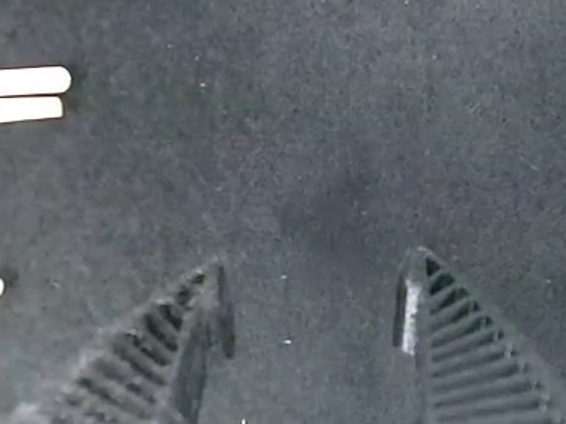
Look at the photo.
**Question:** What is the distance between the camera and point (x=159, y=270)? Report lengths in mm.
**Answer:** Somewhere near 163 millimetres.

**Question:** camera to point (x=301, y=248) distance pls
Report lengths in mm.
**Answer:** 164 millimetres from the camera.

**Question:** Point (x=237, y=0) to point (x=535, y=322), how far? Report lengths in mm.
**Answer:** About 105 millimetres, straight-line.

